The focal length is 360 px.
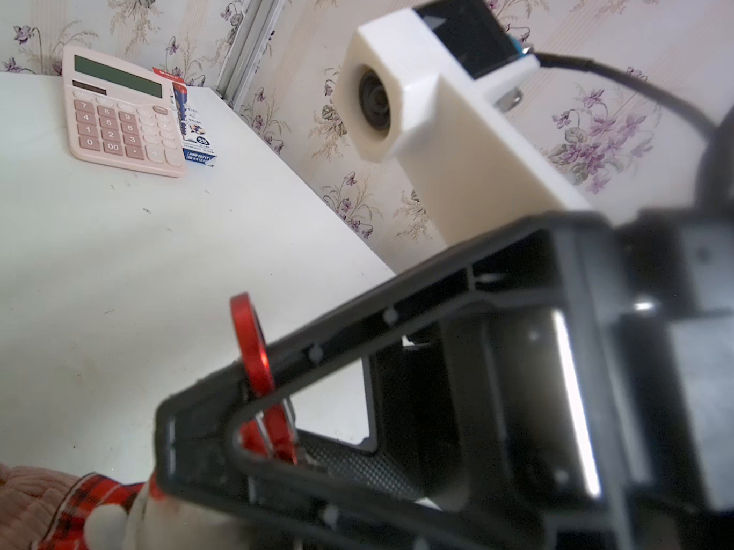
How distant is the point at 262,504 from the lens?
6.2 cm

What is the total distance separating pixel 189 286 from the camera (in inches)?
12.40

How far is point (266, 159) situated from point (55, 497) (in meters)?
0.498

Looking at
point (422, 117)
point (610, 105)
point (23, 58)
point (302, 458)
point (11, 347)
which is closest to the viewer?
point (302, 458)

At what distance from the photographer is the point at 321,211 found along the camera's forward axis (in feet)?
1.864

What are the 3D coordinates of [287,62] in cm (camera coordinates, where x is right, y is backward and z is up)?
(-14.8, -64.3, 36.2)

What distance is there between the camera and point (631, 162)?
54.9 cm

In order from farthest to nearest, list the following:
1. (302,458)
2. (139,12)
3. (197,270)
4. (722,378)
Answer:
1. (139,12)
2. (197,270)
3. (302,458)
4. (722,378)

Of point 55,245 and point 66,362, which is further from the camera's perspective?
point 55,245

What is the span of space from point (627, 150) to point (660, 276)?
0.576 meters

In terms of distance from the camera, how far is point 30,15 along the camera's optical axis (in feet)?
1.126

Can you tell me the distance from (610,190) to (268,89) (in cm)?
57.3

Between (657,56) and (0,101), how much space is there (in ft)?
2.421

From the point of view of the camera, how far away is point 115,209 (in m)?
0.311

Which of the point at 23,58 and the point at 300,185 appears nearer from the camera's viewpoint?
the point at 23,58

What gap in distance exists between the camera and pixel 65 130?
1.079ft

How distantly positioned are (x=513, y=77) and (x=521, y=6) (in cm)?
52.9

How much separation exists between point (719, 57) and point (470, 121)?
1.864ft

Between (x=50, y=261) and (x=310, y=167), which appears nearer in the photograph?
(x=50, y=261)

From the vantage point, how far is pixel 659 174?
0.545m

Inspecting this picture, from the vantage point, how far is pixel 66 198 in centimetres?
28.3

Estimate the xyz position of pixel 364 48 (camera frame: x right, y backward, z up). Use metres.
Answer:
(-0.002, -0.114, 0.066)

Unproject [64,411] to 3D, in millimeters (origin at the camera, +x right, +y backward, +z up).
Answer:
(-189, -195, -80)
